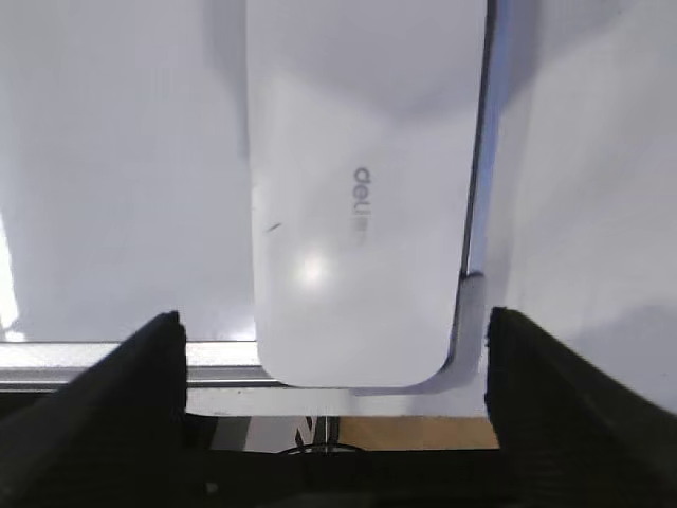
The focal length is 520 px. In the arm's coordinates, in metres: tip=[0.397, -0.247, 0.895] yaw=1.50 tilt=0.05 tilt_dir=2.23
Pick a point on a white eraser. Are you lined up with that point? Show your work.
White eraser: pixel (365, 191)
Where the gripper would land: (329, 277)
Error right in the picture ≈ 0.010 m
Error up in the picture ≈ 0.027 m
Picture right, in the arm's axes = (cos(yaw), sin(yaw)) = (cos(1.50), sin(1.50)) = (0.071, 0.997)
Picture up, in the arm's axes = (-sin(yaw), cos(yaw)) = (-0.997, 0.071)
Move = error right * picture right + error up * picture up = 0.010 * (0.071, 0.997) + 0.027 * (-0.997, 0.071) = (-0.026, 0.012) m
Target = tip + move = (0.397, -0.247) + (-0.026, 0.012) = (0.371, -0.235) m
Length of the move = sqrt((-0.026)^2 + 0.012^2) = 0.029 m
Lined up (within 0.02 m)? 0.029 >= 0.02, so no
